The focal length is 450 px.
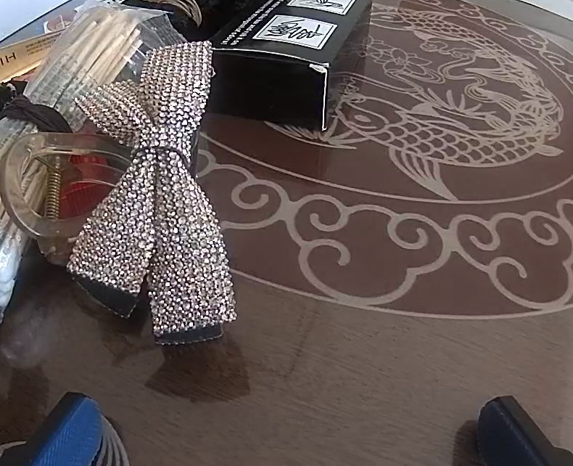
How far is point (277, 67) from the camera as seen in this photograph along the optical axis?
0.177 m

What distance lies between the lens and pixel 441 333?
0.425 ft

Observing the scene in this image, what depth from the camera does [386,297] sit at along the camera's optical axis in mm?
138

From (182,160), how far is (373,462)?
0.302 feet

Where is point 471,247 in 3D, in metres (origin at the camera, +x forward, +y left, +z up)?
(0.152, -0.067, -0.005)

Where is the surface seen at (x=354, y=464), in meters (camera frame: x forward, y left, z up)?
(0.104, -0.018, -0.060)

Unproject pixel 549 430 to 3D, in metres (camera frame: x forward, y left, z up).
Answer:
(0.107, -0.078, -0.057)

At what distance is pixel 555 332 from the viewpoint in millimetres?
128

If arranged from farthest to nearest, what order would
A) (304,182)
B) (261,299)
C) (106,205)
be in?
1. (304,182)
2. (261,299)
3. (106,205)

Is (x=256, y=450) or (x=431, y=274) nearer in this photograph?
(x=256, y=450)

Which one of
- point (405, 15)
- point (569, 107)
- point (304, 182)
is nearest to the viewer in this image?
point (304, 182)

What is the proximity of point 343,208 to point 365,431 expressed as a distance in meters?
0.081

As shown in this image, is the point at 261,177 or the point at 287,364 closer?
the point at 287,364

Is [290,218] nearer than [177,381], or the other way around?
[177,381]

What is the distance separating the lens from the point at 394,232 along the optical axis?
15.6cm

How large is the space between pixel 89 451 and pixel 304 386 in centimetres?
6.1

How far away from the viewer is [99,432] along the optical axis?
0.338 feet

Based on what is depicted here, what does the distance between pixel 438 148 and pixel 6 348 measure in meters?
0.189

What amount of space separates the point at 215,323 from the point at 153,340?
0.037m

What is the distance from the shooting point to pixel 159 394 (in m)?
0.117

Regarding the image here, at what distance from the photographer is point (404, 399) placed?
0.380 feet

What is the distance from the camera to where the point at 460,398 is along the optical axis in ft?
0.379

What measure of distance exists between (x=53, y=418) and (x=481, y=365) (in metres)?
0.119
